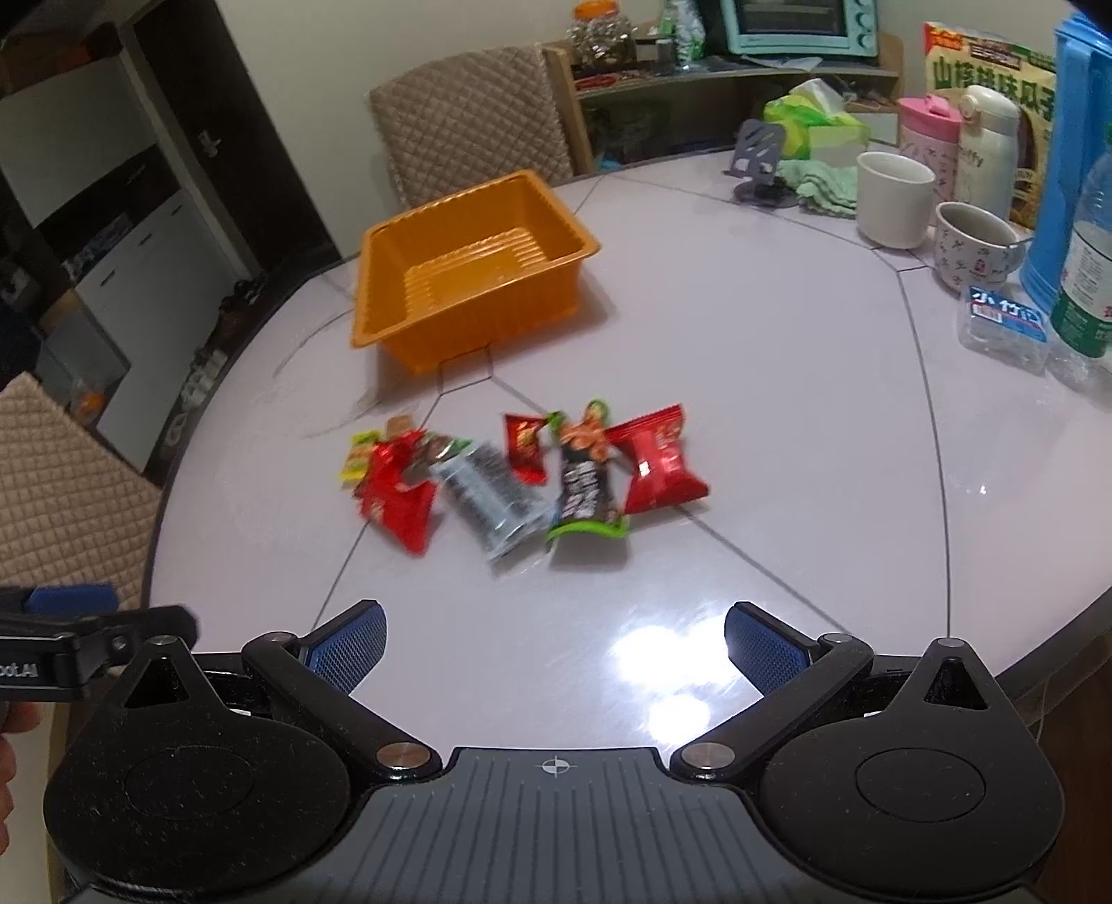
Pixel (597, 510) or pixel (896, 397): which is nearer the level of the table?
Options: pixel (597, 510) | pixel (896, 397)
pixel (896, 397)
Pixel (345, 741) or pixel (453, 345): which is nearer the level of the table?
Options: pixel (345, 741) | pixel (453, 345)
pixel (453, 345)
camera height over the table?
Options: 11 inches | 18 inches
11 inches
